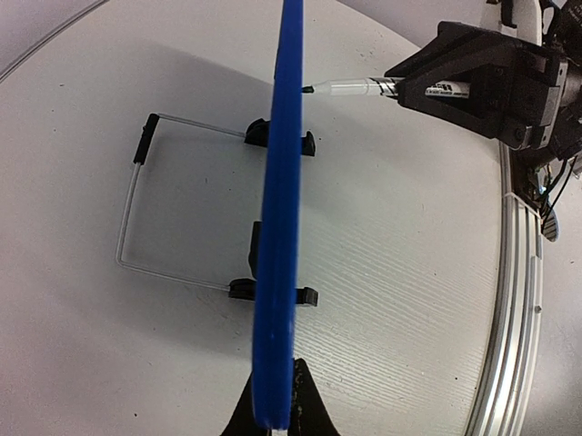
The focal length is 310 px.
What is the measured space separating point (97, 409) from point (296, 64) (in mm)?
270

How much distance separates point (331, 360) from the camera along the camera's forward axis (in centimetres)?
24.9

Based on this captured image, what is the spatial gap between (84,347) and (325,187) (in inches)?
10.77

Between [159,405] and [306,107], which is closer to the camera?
[159,405]

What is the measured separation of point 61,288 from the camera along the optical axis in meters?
0.21

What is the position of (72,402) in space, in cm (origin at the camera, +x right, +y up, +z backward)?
(-17.0, -15.4, -17.6)

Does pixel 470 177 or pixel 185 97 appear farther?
pixel 470 177

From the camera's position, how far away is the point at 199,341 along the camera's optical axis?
0.749 feet

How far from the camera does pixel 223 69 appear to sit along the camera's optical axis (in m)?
0.35

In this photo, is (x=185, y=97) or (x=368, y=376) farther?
(x=185, y=97)

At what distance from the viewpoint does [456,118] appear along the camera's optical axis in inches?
6.21

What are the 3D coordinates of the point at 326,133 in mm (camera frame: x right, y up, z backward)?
(51, 93, -352)

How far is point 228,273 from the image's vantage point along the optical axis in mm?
258

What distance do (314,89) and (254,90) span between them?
0.23 metres

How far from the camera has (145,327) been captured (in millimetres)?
221

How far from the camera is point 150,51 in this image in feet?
1.11

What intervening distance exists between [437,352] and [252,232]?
0.760ft
